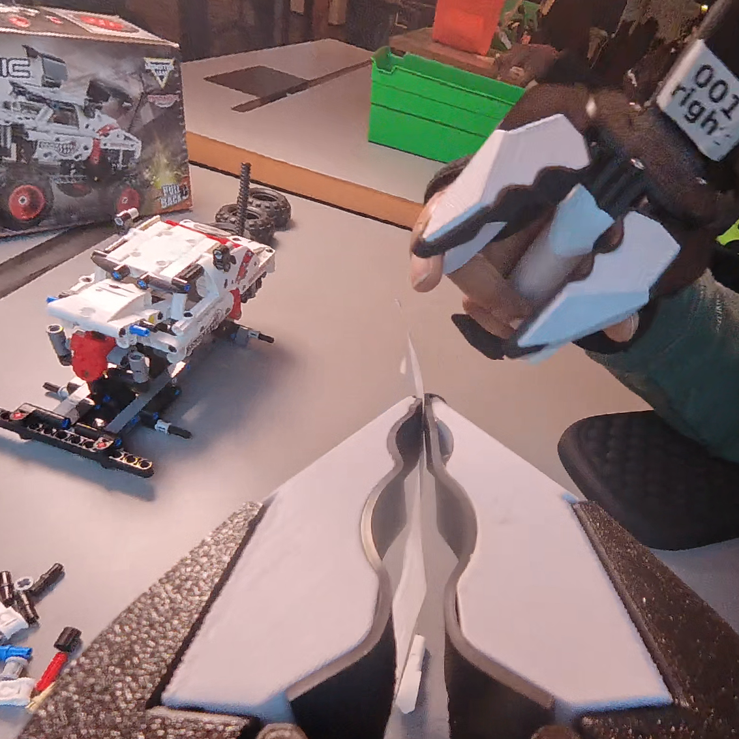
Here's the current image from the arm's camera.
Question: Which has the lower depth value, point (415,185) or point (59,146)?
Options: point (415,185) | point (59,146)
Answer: point (59,146)

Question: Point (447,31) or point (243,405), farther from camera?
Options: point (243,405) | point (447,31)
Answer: point (447,31)

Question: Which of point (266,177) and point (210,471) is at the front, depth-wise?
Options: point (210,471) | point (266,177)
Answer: point (210,471)

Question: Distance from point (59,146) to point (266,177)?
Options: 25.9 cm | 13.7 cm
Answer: 25.9 cm

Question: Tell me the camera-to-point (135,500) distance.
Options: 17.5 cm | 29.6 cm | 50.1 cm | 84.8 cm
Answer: 29.6 cm

